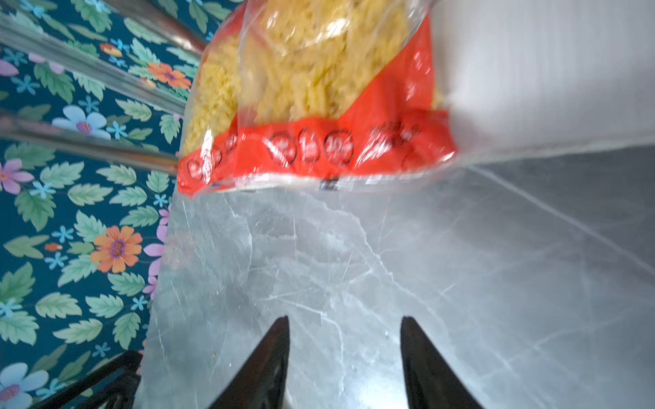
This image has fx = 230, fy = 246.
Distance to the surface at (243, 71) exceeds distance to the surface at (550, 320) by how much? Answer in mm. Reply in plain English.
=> Approximately 46 millimeters.
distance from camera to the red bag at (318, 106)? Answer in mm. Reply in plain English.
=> I'd estimate 154 millimeters.
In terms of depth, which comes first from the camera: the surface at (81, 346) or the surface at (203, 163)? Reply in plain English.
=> The surface at (203, 163) is in front.
